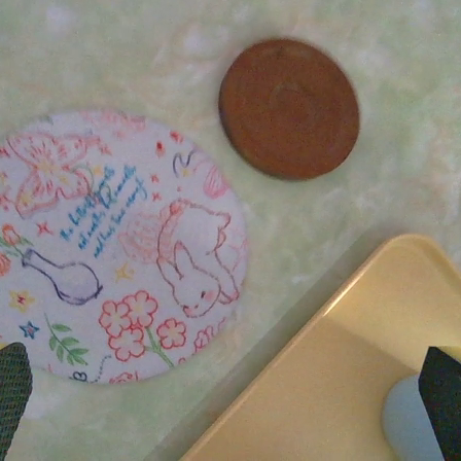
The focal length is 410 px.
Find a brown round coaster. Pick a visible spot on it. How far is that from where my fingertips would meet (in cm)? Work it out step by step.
Where the fingertips would meet: at (222, 340), depth ≈ 9.5 cm
Brown round coaster: at (287, 103), depth ≈ 30.0 cm
Forward = object depth − fingertip depth = 30.0 − 9.5 = 20.5 cm
Right of the fingertips ≈ 5.0 cm
Down from the fingertips ≈ -11.2 cm
Total distance = √(forward² + right² + down²) = √(20.5² + 5.0² + (-11.2)²) = 23.9 cm
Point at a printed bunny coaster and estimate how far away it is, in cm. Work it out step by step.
Pixel: (100, 232)
Opposite edges: (67, 376), (134, 117)
Size in the image = √((134 − 67)² + (376 − 117)²) = 268 px
Real size ≈ 17.1 cm
Depth = focal length × real size / size in the image = 410 × 17.1 / 268 = 26.2 cm
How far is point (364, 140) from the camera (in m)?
0.32
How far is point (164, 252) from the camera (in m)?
0.27
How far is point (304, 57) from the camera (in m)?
0.31
